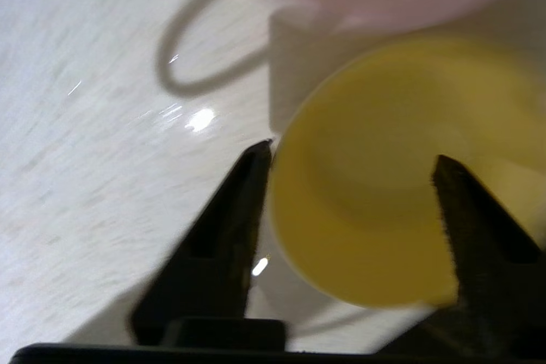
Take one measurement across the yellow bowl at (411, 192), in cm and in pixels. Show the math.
Actual size ~ 12.4 cm
Edge pixels: (407, 40), (415, 303)
Apparent size = sqrt((415 - 407)**2 + (303 - 40)**2) = 263 px
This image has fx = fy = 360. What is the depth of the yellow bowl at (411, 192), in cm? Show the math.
Depth = focal length * actual size / apparent size = 360 * 12.4 / 263 = 17.0 cm
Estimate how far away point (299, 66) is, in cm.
16.7
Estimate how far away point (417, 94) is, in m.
0.175
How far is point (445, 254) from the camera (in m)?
0.182
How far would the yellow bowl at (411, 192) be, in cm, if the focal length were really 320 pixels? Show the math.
Depth = focal length * actual size / apparent size = 320 * 12.4 / 263 = 15.1 cm
